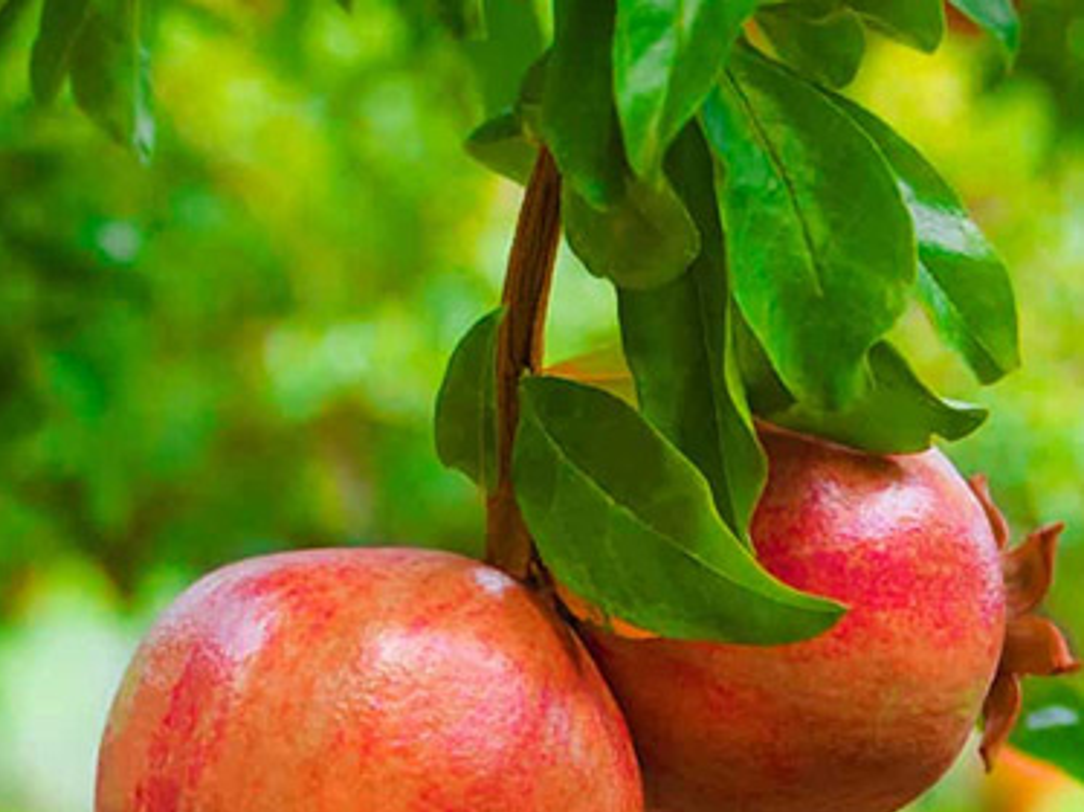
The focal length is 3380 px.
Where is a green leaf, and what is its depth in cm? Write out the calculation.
Pixel: (697, 352)
Edges: (679, 140), (734, 532)
Span in pixels = sqrt((734 - 679)^2 + (532 - 140)^2) = 396 px
Actual span ≈ 6.3 cm
Distance = focal length * actual span / span in pixels = 3380 * 6.3 / 396 = 53.8 cm
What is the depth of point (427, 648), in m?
0.516
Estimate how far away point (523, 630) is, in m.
0.528
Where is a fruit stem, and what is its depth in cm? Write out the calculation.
Pixel: (520, 358)
Edges: (497, 566), (543, 149)
Span in pixels = sqrt((543 - 497)^2 + (566 - 149)^2) = 420 px
Actual span ≈ 6.7 cm
Distance = focal length * actual span / span in pixels = 3380 * 6.7 / 420 = 53.9 cm
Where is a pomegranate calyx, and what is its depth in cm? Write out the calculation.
Pixel: (1024, 624)
Edges: (984, 479), (989, 767)
Span in pixels = sqrt((989 - 984)^2 + (767 - 479)^2) = 288 px
Actual span ≈ 5.0 cm
Distance = focal length * actual span / span in pixels = 3380 * 5.0 / 288 = 58.7 cm
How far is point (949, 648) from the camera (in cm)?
54.8
